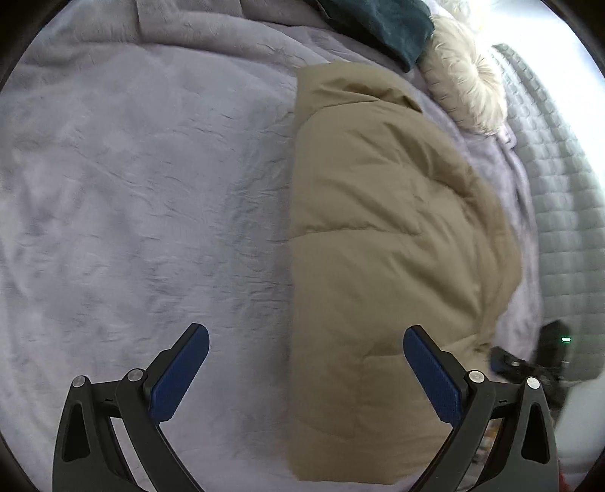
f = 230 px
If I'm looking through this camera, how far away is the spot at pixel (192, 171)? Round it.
16 cm.

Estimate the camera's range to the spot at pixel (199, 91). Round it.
17 cm.

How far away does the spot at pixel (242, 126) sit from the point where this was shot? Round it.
19 cm.

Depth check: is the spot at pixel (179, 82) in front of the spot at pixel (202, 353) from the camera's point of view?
No.

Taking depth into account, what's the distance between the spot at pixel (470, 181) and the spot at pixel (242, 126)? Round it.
22 cm.

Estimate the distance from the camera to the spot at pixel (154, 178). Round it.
15 cm.

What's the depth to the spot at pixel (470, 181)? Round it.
16 cm.

